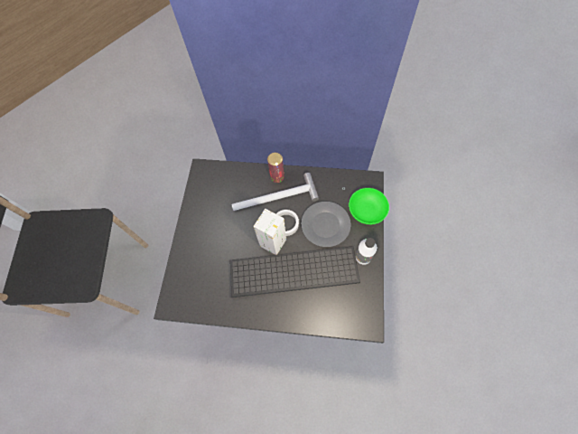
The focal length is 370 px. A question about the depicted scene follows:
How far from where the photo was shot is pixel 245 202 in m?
1.347

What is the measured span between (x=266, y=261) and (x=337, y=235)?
0.874 feet

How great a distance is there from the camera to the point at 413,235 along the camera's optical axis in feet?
6.872

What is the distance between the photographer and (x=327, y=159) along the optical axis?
1.916 m

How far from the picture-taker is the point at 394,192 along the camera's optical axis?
2.211 m

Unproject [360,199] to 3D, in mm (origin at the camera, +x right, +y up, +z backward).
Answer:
(266, 65, -1352)

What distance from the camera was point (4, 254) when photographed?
2143 millimetres

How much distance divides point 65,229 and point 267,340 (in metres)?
1.109

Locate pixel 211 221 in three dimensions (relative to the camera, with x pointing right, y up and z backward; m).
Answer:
(-0.285, -0.015, -1.350)

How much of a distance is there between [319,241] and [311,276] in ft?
0.419

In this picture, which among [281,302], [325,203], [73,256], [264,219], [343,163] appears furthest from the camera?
[343,163]

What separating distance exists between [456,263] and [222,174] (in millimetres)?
1390

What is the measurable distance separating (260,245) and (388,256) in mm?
1015

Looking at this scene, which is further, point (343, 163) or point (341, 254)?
point (343, 163)

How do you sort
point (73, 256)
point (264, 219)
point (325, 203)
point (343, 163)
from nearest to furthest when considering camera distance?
point (264, 219) → point (325, 203) → point (73, 256) → point (343, 163)

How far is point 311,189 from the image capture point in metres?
1.359

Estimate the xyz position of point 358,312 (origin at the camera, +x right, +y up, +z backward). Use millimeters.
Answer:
(226, -312, -1197)

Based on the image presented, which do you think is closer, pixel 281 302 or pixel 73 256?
pixel 281 302

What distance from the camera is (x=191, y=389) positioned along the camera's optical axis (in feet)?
5.949

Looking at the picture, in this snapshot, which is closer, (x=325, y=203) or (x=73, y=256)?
(x=325, y=203)

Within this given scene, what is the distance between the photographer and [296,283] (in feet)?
4.024

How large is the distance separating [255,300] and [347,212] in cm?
45.9

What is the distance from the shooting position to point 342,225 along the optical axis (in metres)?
1.314
